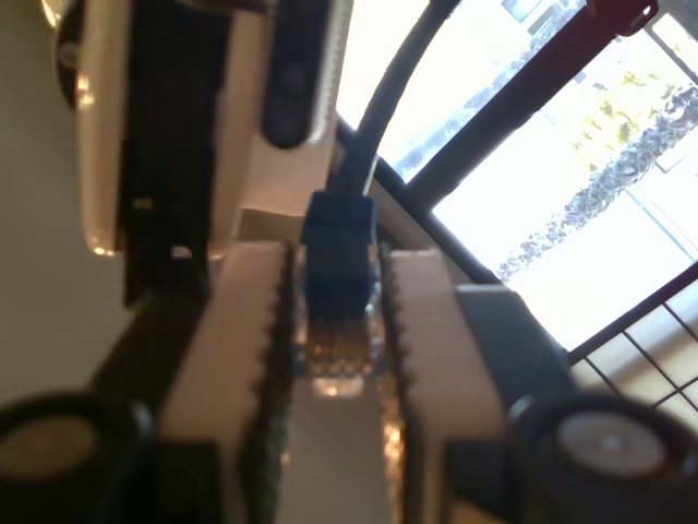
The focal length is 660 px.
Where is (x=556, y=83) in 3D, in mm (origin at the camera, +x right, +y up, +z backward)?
(746, 648, -2375)

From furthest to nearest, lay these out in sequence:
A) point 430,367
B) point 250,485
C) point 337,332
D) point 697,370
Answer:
point 697,370
point 337,332
point 430,367
point 250,485

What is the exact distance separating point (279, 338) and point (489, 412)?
0.032 meters

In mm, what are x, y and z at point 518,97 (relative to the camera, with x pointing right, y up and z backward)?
(624, 611, -2423)

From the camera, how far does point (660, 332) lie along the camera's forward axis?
2369mm

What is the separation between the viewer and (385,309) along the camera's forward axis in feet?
0.357

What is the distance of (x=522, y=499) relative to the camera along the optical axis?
69 millimetres

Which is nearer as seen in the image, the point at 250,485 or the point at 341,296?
the point at 250,485

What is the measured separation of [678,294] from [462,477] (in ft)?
8.225

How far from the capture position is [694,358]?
7.604 ft

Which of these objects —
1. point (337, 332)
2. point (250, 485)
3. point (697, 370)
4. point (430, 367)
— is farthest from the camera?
point (697, 370)

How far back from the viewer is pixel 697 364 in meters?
2.315

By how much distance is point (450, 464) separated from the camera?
0.072 m

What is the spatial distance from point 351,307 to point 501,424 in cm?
4.1

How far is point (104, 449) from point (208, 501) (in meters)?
0.015

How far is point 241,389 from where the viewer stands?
0.083 meters

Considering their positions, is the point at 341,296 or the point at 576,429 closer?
the point at 576,429

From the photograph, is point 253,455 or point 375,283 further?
point 375,283

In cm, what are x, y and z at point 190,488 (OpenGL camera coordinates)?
(-1.6, -2.3, -6.9)

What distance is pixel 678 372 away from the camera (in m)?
2.356

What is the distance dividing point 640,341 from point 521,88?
100.6 cm

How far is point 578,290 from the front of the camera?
2.733m
